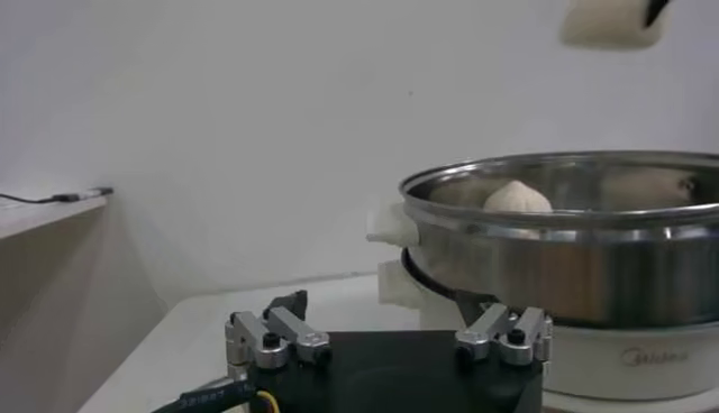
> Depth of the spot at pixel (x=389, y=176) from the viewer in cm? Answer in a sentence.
The distance from the camera to the spot at pixel (x=389, y=176) is 65.5 centimeters.
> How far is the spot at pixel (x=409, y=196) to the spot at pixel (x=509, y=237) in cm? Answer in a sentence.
The spot at pixel (x=509, y=237) lies at a distance from the spot at pixel (x=409, y=196) of about 9.4 centimeters.
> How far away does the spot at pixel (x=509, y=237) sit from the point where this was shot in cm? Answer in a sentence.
The picture puts the spot at pixel (x=509, y=237) at a depth of 23.1 centimeters.
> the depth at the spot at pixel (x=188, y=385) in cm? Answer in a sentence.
In this image, the depth of the spot at pixel (x=188, y=385) is roughly 44.2 centimeters.
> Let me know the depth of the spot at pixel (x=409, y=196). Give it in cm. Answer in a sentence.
The spot at pixel (x=409, y=196) appears at a camera distance of 30.4 centimeters.
